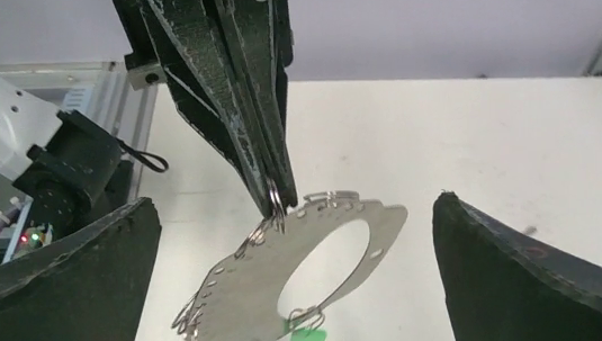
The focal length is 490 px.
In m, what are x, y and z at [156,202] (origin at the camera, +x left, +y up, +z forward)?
(0.169, -0.036, 0.571)

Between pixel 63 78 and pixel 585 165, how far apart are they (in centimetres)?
75.0

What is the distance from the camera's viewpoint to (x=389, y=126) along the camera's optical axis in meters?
0.677

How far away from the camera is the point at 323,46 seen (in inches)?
29.34

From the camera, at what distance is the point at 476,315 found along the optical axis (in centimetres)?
11.4

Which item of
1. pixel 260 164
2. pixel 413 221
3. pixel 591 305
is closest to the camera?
pixel 591 305

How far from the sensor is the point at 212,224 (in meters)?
0.554

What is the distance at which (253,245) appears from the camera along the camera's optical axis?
0.177 meters

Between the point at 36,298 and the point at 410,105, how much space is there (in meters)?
0.670

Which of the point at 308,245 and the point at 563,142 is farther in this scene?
the point at 563,142

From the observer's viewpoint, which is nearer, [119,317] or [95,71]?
[119,317]

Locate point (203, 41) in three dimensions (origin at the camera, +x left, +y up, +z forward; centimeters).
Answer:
(3.5, 4.6, 17.1)

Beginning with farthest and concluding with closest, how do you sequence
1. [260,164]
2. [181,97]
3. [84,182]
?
[84,182] → [181,97] → [260,164]

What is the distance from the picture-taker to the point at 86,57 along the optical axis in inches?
29.26

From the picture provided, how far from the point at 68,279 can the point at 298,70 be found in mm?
708

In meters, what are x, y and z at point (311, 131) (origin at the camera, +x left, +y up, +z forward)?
(-0.014, 0.054, 0.662)

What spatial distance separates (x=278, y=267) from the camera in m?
0.191

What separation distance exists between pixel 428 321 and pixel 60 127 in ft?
1.317

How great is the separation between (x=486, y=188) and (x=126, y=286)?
0.562 meters

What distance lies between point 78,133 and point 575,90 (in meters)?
0.713

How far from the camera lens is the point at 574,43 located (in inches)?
30.66

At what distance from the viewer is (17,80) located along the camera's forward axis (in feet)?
2.328

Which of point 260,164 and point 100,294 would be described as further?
point 260,164
